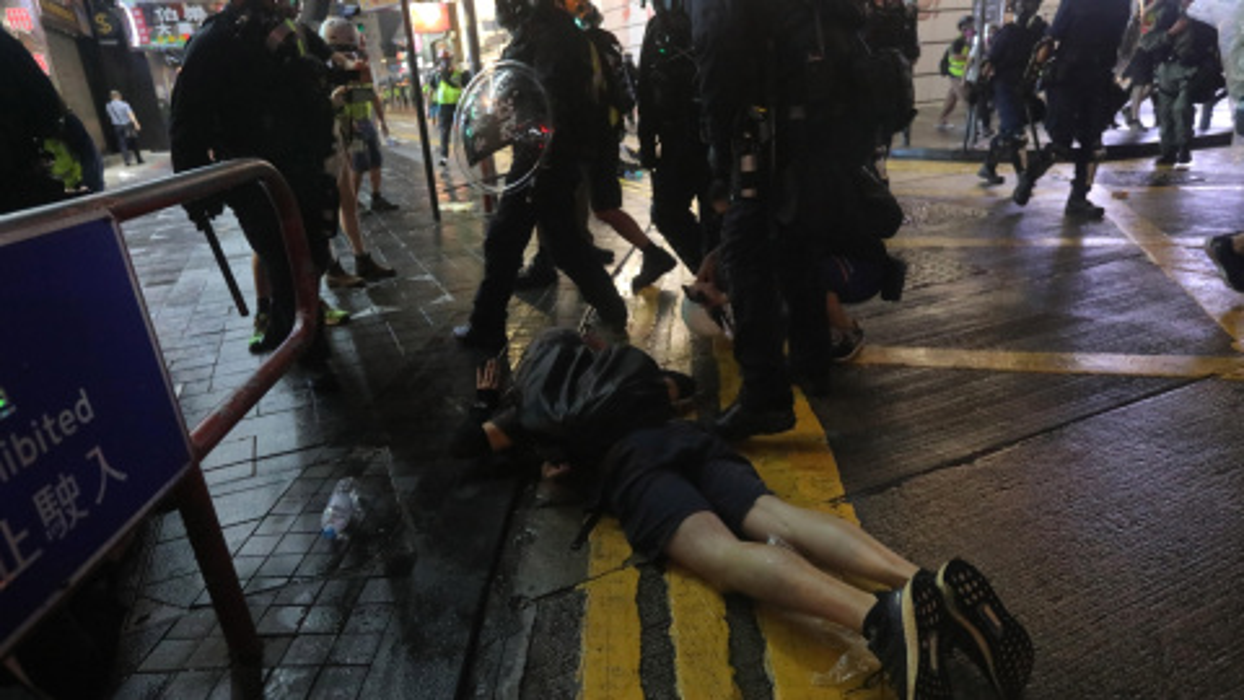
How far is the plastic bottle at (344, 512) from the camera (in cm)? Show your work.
Endpoints: (354, 479), (327, 538)
Real span ≈ 23.0 cm
Span in the image = √((354 - 327)² + (538 - 479)²) = 65 px
Focal length ≈ 740 px
Distance from the camera = focal length × real span / span in the image = 740 × 23.0 / 65 = 261.8 cm
